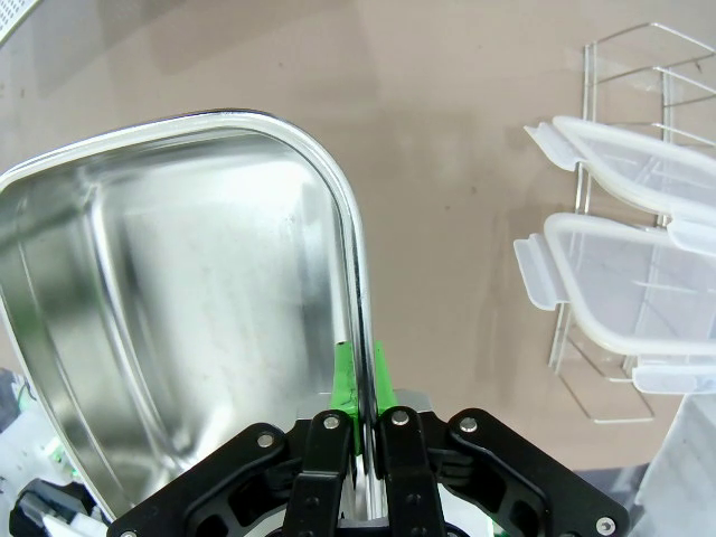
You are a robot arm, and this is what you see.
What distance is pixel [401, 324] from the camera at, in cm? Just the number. 36.4
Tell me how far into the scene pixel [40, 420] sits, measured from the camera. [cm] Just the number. 60.1
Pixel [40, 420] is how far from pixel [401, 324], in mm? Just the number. 753
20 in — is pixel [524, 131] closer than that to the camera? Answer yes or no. Yes
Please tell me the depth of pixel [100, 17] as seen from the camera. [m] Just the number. 0.307
